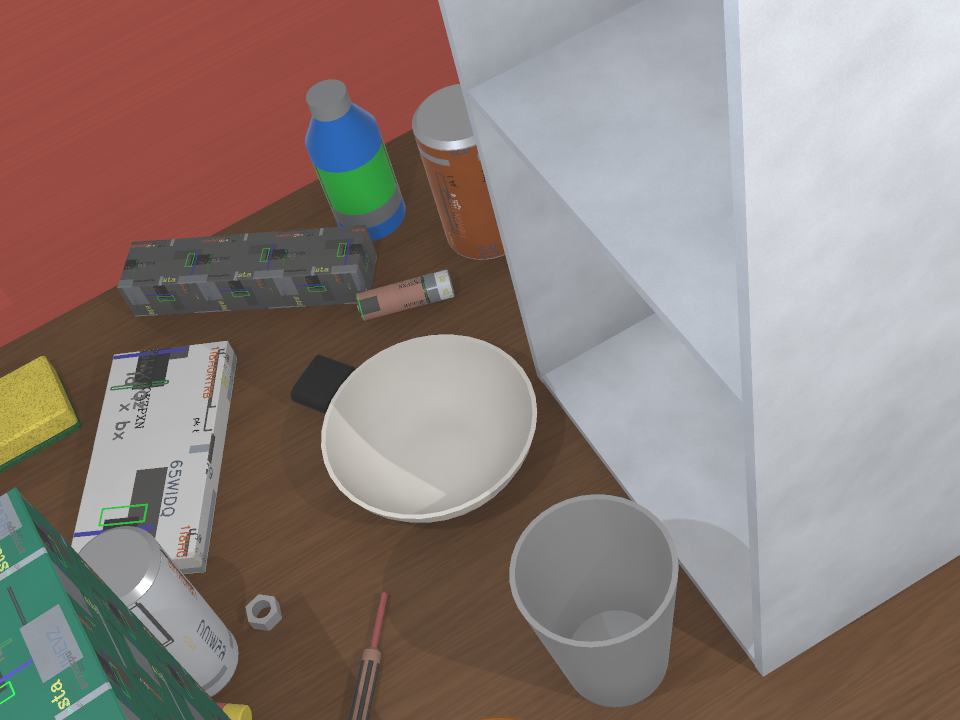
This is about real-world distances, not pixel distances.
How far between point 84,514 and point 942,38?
2.116 ft

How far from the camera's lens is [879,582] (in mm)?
707

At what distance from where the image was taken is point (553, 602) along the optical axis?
719 mm

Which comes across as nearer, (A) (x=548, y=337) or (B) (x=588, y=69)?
(B) (x=588, y=69)

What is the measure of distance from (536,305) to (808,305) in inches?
13.75

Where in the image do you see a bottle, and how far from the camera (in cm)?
(352, 161), 92.1 cm

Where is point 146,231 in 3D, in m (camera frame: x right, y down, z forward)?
(-0.329, -0.127, 1.244)

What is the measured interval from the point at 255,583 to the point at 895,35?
56.5 cm

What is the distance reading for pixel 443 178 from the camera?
2.902 feet

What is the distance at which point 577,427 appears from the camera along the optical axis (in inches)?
33.18

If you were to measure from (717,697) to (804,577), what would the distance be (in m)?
0.109

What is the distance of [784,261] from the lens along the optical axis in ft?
1.467

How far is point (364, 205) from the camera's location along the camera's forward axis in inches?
37.62

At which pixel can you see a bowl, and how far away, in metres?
[429,428], 0.863 metres

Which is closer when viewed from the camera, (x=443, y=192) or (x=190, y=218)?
(x=443, y=192)

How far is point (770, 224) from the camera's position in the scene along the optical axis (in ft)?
1.404

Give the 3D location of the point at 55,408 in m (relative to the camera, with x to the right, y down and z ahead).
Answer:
(-0.306, 0.035, 0.909)

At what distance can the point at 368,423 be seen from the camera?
0.858 meters
